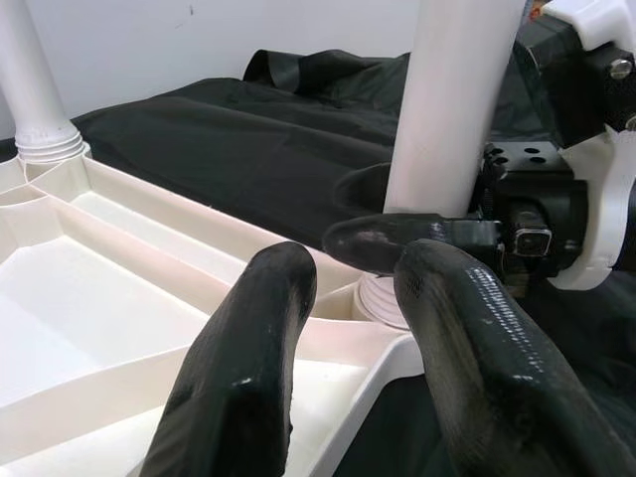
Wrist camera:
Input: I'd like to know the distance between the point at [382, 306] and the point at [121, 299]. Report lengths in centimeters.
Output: approx. 15.9cm
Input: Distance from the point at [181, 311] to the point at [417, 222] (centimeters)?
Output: approx. 15.0cm
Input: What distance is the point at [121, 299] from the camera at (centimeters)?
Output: approx. 24.5cm
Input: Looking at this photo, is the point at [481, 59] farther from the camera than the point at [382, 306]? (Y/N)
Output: N
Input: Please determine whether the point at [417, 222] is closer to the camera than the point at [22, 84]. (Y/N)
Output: Y
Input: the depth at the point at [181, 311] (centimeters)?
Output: approx. 23.7cm
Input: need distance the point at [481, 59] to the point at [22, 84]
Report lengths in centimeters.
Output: approx. 30.6cm
